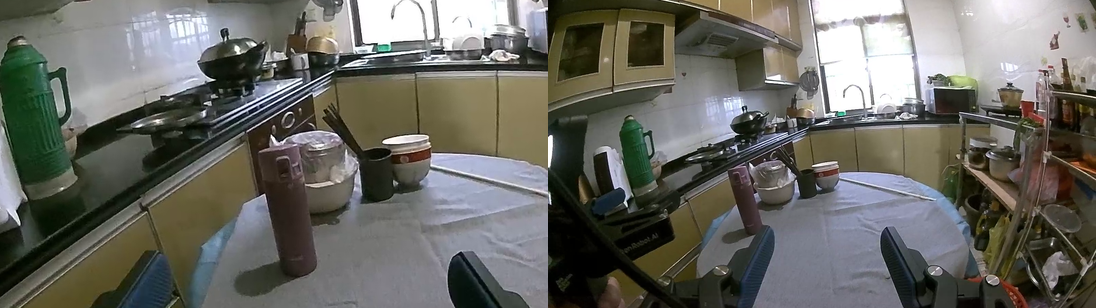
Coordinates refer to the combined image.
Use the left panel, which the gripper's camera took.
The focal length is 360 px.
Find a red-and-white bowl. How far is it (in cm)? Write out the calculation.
Location: (409, 156)
Edges: (404, 135), (417, 186)
Size in the image = sqrt((417 - 404)^2 + (186 - 135)^2) = 53 px
True size: about 12.5 cm
Distance from the camera = focal length * true size / size in the image = 360 * 12.5 / 53 = 84.9 cm
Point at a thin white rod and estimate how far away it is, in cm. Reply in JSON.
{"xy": [513, 185], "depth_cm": 74.9}
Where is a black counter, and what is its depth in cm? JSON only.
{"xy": [105, 174], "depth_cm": 69.6}
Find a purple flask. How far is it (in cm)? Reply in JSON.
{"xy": [290, 208], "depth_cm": 54.3}
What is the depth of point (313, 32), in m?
2.251
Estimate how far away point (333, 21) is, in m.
2.282
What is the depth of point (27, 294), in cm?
39.4
